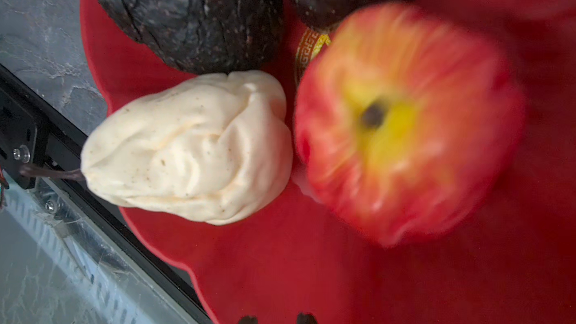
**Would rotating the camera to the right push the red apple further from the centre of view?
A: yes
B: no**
B

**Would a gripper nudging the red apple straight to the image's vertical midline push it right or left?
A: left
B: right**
A

